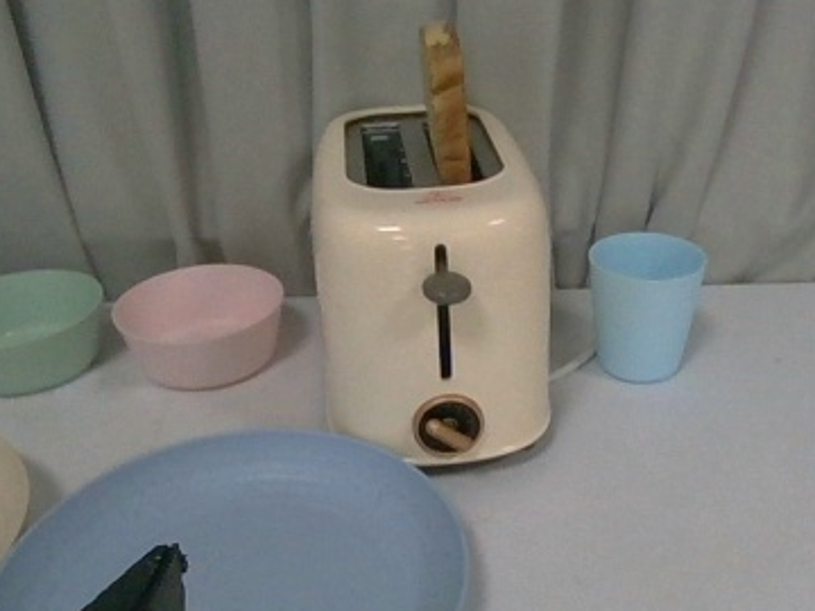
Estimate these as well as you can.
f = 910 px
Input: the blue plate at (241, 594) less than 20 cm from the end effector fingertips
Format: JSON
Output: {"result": false}
